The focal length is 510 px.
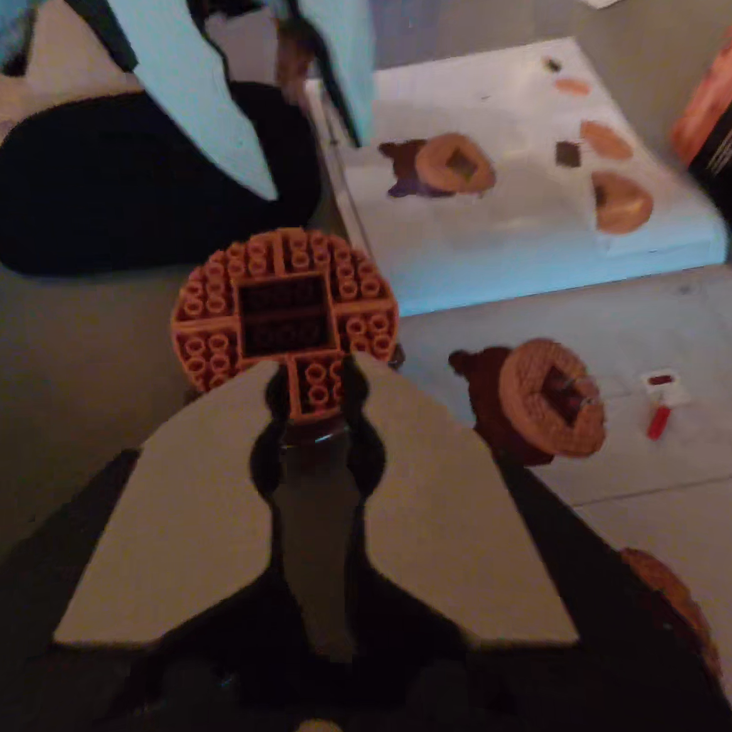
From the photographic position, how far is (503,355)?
0.24 m

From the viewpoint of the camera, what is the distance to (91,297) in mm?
252

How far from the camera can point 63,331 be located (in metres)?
0.24

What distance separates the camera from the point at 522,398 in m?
0.23

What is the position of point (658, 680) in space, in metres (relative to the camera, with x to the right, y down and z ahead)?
(0.034, 0.037, 0.060)

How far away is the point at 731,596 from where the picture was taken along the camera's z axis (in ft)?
0.61

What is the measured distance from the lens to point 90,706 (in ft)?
0.17

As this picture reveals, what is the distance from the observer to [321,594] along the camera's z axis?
183mm

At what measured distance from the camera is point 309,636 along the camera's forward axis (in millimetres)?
175

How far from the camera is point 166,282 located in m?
0.26
